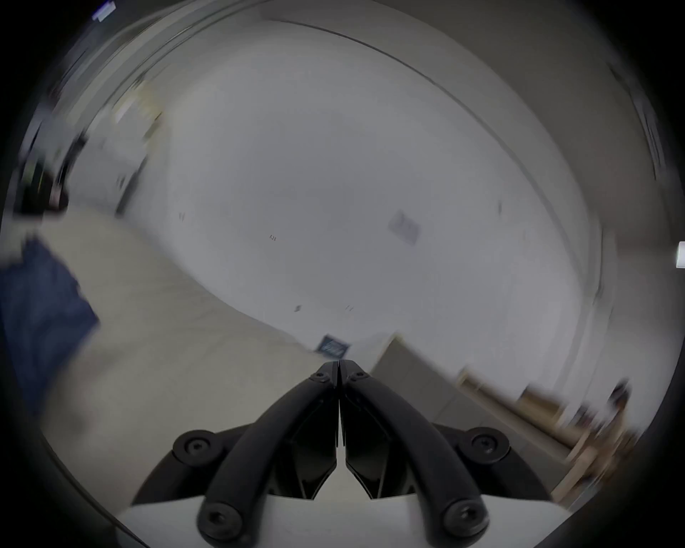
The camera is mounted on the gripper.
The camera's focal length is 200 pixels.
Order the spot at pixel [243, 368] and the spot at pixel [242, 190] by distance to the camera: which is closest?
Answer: spot at pixel [243, 368]
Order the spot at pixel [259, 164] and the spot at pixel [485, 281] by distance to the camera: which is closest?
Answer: spot at pixel [259, 164]
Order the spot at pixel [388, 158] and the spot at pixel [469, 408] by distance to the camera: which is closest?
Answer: spot at pixel [469, 408]
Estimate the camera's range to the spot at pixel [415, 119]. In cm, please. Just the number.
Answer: 126.8
